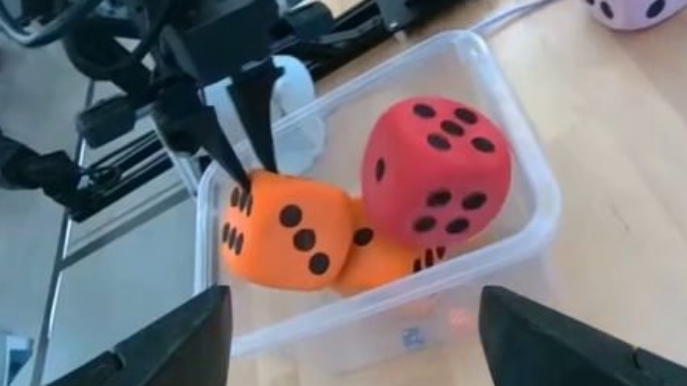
The width of the orange die at column 287, row 230 is 9.9 centimetres.
When the red die at column 438, row 157 and the orange die at column 287, row 230 are compared by camera distance, the farther is the orange die.
